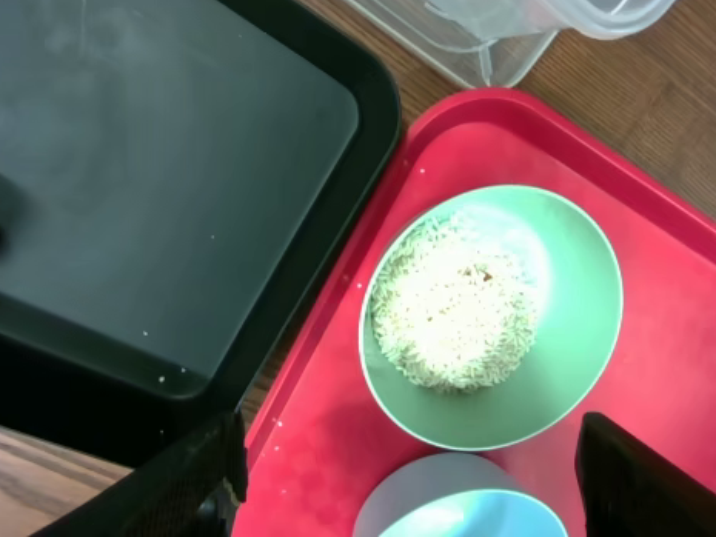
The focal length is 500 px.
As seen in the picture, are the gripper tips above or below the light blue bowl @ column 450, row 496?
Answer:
Above.
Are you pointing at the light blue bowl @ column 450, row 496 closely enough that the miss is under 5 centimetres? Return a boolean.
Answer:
False
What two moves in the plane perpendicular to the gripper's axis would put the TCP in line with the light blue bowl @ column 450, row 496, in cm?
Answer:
Right by 1.7 centimetres, down by 12.6 centimetres.
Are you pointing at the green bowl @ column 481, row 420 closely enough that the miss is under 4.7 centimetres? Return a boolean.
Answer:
False
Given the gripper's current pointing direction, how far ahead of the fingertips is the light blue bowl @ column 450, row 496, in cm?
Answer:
Around 8.8 centimetres.
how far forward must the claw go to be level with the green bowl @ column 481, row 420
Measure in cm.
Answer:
Around 11.2 centimetres.
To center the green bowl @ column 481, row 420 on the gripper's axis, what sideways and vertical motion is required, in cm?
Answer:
Right by 3.3 centimetres, down by 10.3 centimetres.
